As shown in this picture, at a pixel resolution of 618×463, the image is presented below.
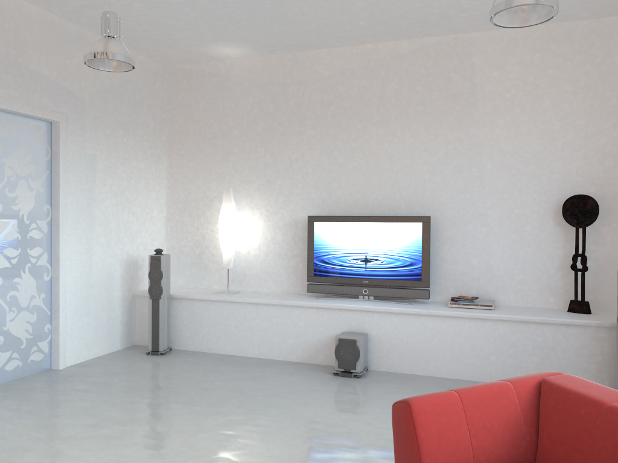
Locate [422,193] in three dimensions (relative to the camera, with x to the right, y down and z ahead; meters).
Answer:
(1.23, -0.42, 5.82)

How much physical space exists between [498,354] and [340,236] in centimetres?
201

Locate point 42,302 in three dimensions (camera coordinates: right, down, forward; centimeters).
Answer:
(-262, 70, 526)

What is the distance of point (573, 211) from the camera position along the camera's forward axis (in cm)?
512

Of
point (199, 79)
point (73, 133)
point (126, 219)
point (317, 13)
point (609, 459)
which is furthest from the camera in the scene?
point (199, 79)

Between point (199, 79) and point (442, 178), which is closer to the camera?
point (442, 178)

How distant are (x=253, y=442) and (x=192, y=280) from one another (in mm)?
3534

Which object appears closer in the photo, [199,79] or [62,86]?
[62,86]

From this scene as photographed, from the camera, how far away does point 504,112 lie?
18.1ft

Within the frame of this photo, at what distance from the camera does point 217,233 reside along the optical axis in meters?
6.72

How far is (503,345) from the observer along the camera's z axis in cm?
498

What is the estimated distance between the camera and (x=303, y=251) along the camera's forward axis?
20.7ft

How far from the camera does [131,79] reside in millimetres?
6319

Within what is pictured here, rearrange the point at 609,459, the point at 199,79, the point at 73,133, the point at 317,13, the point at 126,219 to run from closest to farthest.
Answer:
the point at 609,459
the point at 317,13
the point at 73,133
the point at 126,219
the point at 199,79

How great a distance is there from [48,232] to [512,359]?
15.2 ft

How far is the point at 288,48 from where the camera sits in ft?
20.3

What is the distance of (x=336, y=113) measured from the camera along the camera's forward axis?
20.2 ft

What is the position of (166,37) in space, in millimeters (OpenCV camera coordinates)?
(-1554, -2121, 5850)

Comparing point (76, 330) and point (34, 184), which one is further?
point (76, 330)

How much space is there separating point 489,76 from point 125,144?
4.12 m

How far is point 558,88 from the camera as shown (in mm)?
5338

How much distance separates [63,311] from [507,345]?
4.33 m

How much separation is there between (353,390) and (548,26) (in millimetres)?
4057
